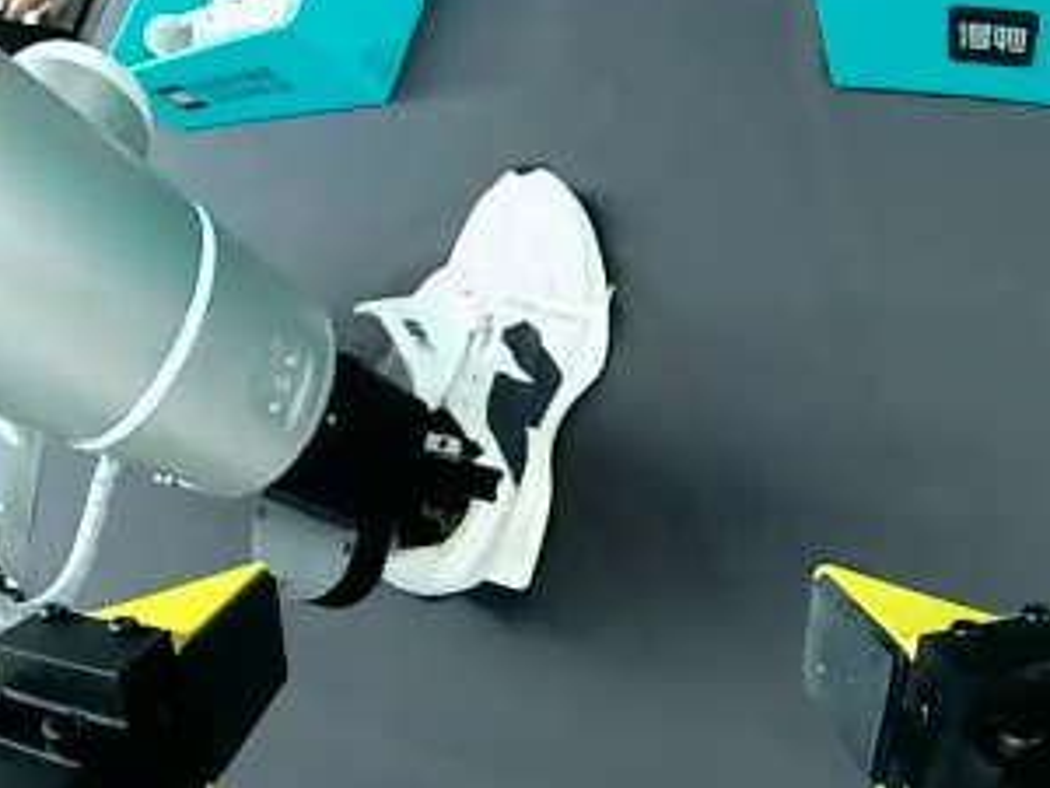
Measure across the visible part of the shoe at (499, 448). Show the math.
Actual span: about 26.2 cm
Edge pixels: (477, 203), (512, 586)
Span in pixels = sqrt((512 - 477)^2 + (586 - 203)^2) = 385 px
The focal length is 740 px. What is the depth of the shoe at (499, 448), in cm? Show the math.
Depth = focal length * actual span / span in pixels = 740 * 26.2 / 385 = 50.4 cm
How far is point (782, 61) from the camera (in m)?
0.490
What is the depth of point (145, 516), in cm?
66.6
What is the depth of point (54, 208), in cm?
17.2
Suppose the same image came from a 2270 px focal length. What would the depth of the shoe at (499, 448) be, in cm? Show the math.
Depth = focal length * actual span / span in pixels = 2270 * 26.2 / 385 = 154.5 cm
